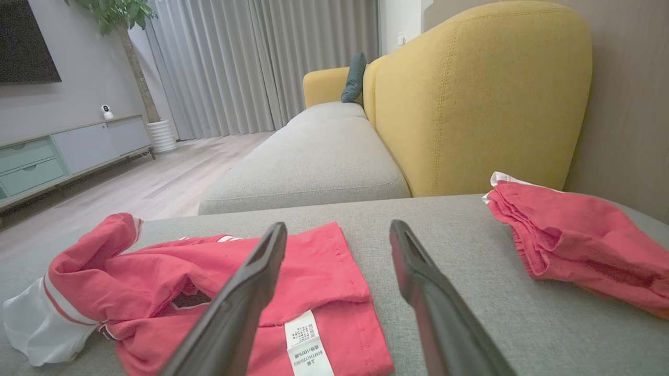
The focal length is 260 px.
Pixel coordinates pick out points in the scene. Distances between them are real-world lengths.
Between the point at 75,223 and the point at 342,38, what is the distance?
11.024 feet

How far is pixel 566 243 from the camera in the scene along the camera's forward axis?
0.199m

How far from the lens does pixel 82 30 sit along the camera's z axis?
228.8 centimetres

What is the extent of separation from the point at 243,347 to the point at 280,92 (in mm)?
3980

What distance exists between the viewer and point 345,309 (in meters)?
0.216

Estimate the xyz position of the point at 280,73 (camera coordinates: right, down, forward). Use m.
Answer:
(-0.744, -1.849, 3.495)

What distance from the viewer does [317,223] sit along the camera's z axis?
0.382 meters

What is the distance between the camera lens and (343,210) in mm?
423

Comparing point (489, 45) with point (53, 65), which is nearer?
point (489, 45)

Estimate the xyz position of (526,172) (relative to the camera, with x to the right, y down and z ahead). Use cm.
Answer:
(39.4, -7.4, 52.1)

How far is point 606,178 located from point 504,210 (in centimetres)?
37.4

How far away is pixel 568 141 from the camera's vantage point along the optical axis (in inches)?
19.39

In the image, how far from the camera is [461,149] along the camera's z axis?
0.514 metres

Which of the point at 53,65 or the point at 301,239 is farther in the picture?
the point at 53,65

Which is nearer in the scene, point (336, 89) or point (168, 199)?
point (168, 199)

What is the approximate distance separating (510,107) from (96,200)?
2.481 meters

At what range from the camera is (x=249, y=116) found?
12.262 ft

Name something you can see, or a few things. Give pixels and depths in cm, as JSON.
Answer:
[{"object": "label", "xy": [308, 341], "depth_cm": 19.0}, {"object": "grey sofa seat", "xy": [319, 156], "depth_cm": 76.8}, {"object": "yellow backrest", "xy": [471, 93], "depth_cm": 46.7}]
